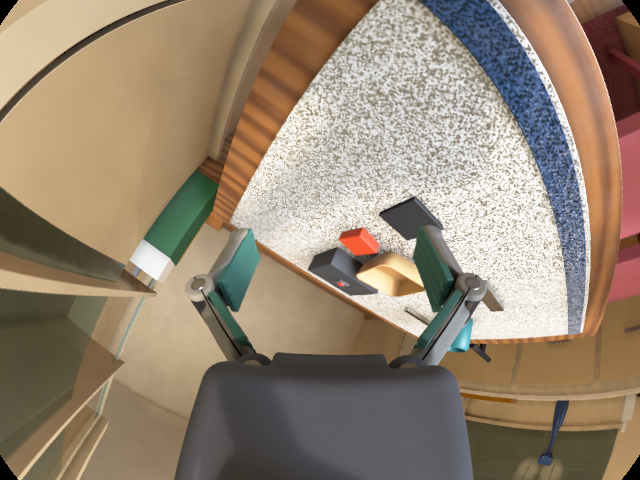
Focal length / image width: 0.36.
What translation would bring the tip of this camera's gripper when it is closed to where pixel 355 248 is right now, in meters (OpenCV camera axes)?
(0.064, 0.016, 0.341)

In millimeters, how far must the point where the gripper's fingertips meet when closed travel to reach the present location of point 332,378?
92

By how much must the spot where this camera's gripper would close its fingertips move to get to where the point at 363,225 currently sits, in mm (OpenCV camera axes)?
(74, -29, 300)

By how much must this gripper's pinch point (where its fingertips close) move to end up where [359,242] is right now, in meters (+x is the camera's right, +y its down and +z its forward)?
(0.068, 0.003, 0.314)

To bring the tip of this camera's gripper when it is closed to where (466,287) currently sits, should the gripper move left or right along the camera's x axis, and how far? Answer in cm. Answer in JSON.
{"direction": "right", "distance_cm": 5.3}

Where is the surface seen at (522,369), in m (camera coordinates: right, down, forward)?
(1.537, 0.983, 1.085)

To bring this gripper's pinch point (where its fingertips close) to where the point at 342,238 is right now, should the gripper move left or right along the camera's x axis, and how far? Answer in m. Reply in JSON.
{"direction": "right", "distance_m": 0.036}

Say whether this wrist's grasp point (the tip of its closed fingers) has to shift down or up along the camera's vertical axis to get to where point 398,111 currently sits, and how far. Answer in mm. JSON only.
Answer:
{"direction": "up", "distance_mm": 145}

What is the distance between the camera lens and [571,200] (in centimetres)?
17.1

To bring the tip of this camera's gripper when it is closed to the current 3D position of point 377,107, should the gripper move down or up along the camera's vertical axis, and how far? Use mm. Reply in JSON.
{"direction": "up", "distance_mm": 152}

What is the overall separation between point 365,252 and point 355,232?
5.5 cm

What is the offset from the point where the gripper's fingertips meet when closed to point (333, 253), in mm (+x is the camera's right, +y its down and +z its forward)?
(23, 30, 411)

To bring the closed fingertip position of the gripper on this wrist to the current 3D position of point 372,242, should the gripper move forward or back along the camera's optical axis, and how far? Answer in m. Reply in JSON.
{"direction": "forward", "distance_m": 0.316}

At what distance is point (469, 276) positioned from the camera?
3.42 inches

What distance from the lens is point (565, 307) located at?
0.33m

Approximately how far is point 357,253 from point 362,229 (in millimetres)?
73

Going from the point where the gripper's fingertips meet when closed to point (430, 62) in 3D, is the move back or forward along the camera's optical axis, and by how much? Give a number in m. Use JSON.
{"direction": "forward", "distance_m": 0.022}

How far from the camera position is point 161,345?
2.28 m

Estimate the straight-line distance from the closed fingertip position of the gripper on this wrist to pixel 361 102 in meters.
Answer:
0.19

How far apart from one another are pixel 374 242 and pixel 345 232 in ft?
0.20
